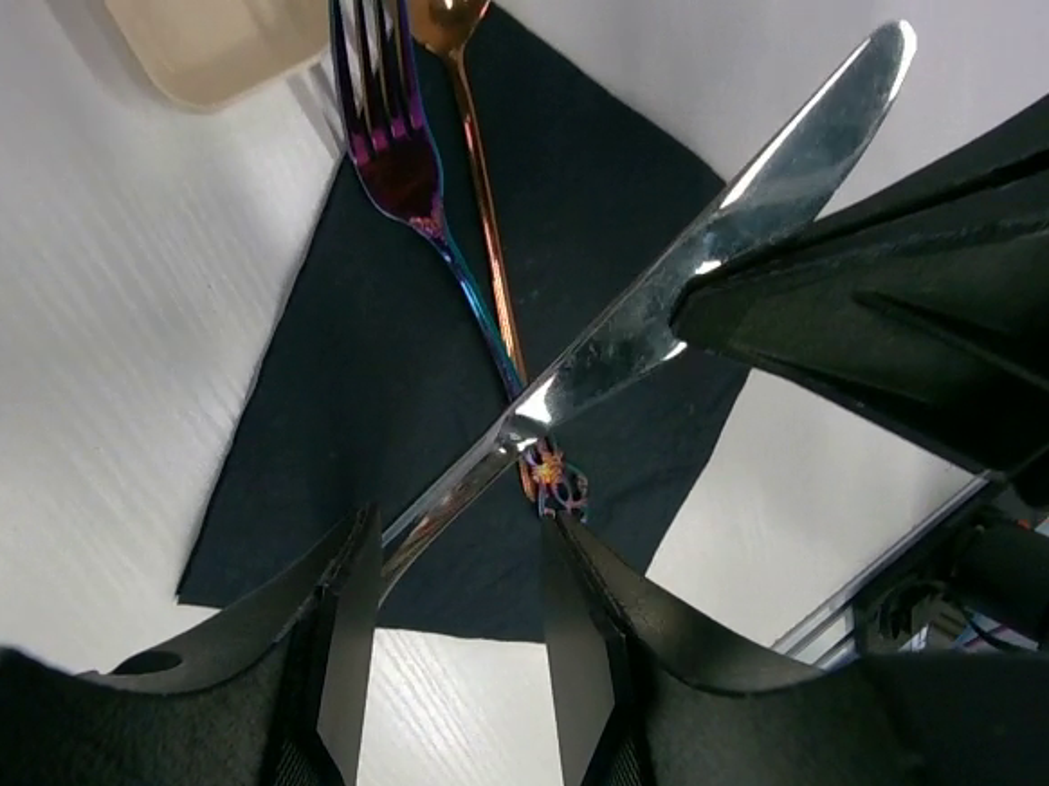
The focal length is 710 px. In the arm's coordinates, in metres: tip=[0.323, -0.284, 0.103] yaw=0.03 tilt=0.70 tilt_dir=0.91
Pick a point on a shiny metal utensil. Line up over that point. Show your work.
Shiny metal utensil: at (799, 170)
Spot straight below the gripper: (330, 410)
Gap right in the image ≈ 0.070 m
Gap up in the image ≈ 0.070 m
Image right, in the arm's axes = (cos(yaw), sin(yaw)) = (cos(0.03), sin(0.03)) = (1.000, 0.030)
Image up, in the arm's axes = (-sin(yaw), cos(yaw)) = (-0.030, 1.000)
Move = gap right × image right + gap up × image up = 0.070 × (1.000, 0.030) + 0.070 × (-0.030, 1.000) = (0.068, 0.072) m
New position = tip + move = (0.323, -0.284) + (0.068, 0.072) = (0.391, -0.212) m
Distance to move = √(0.068² + 0.072²) = 0.099 m
Already lined up (within 0.02 m)? 0.099 ≥ 0.02, so no
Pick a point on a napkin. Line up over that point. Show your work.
Napkin: at (377, 386)
Spot straight below the gripper: (330, 410)
Gap right in the image ≈ 0.016 m
Gap up in the image ≈ 0.006 m
Image right, in the arm's axes = (cos(yaw), sin(yaw)) = (cos(0.03), sin(0.03)) = (1.000, 0.030)
Image up, in the arm's axes = (-sin(yaw), cos(yaw)) = (-0.030, 1.000)
Move = gap right × image right + gap up × image up = 0.016 × (1.000, 0.030) + 0.006 × (-0.030, 1.000) = (0.016, 0.006) m
New position = tip + move = (0.323, -0.284) + (0.016, 0.006) = (0.339, -0.278) m
Distance to move = √(0.016² + 0.006²) = 0.017 m
Already lined up (within 0.02 m)? 0.017 < 0.02, so yes
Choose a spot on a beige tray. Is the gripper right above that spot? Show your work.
Beige tray: at (206, 53)
Spot straight below the gripper: (330, 410)
Gap right in the image ≈ -0.025 m
Gap up in the image ≈ 0.097 m
Image right, in the arm's axes = (cos(yaw), sin(yaw)) = (cos(0.03), sin(0.03)) = (1.000, 0.030)
Image up, in the arm's axes = (-sin(yaw), cos(yaw)) = (-0.030, 1.000)
Move = gap right × image right + gap up × image up = -0.025 × (1.000, 0.030) + 0.097 × (-0.030, 1.000) = (-0.028, 0.096) m
New position = tip + move = (0.323, -0.284) + (-0.028, 0.096) = (0.295, -0.188) m
Distance to move = √((-0.028)² + 0.096²) = 0.100 m
Lined up (within 0.02 m)? 0.100 ≥ 0.02, so no
